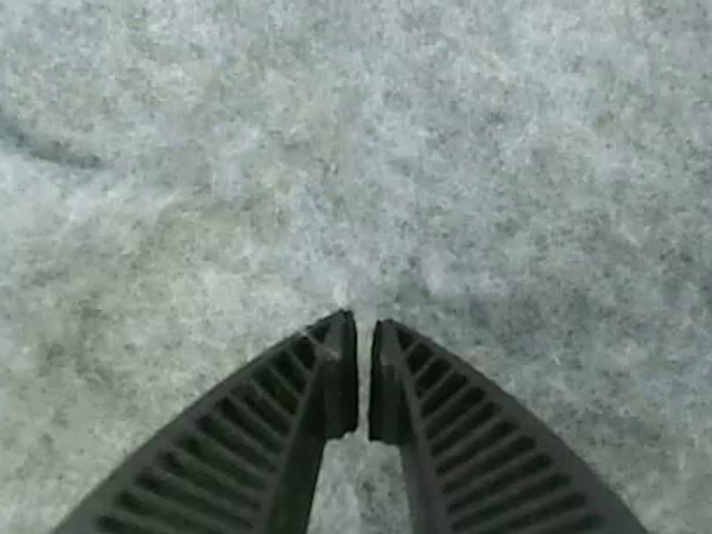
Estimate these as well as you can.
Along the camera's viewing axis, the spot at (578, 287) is 0.14 m out.
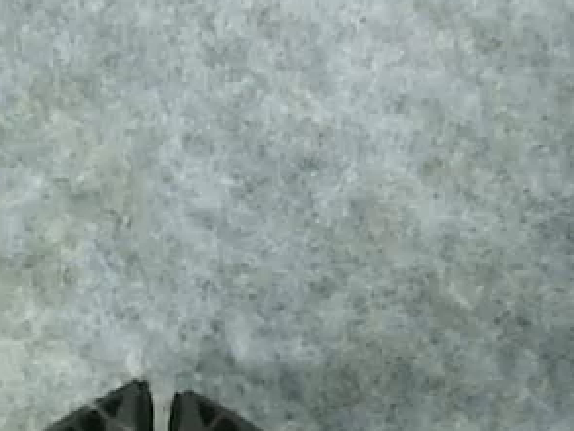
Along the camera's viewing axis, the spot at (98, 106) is 0.15 m out.
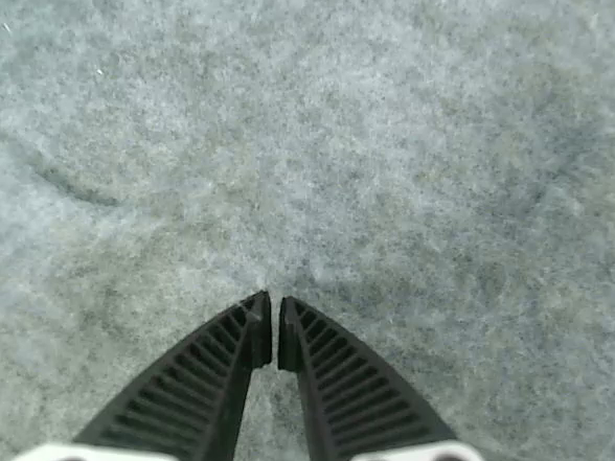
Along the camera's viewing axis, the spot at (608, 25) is 0.16 m out.
